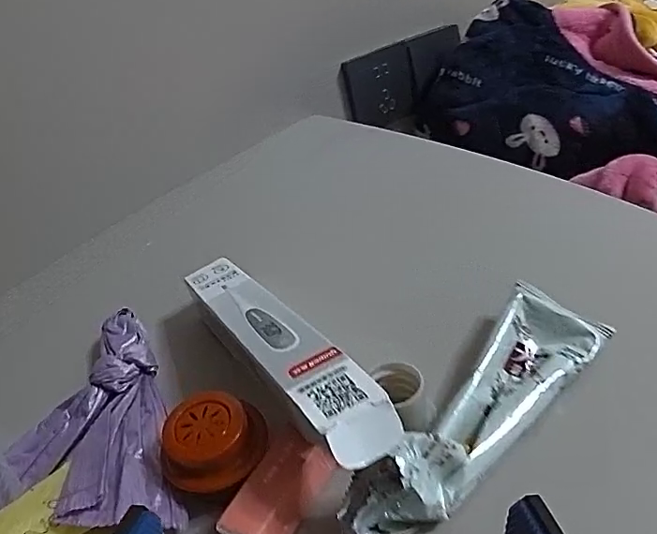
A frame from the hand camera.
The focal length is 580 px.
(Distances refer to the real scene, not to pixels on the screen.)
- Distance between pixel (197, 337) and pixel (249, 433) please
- 4.3 inches
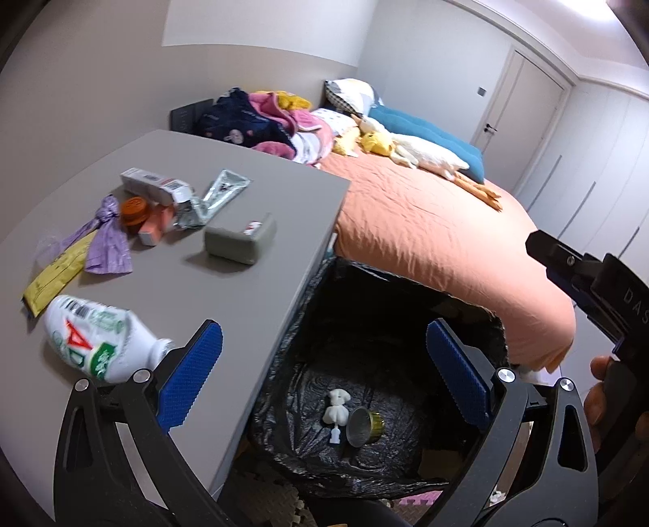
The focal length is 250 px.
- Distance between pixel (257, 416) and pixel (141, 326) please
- 6.3 inches
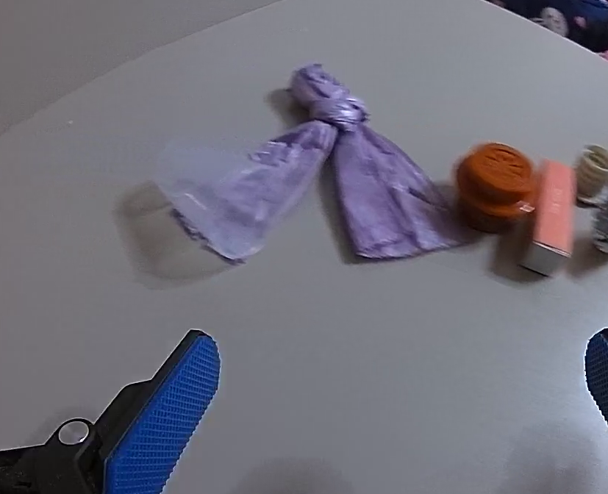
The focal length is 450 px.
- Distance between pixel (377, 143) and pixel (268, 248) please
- 3.4 inches
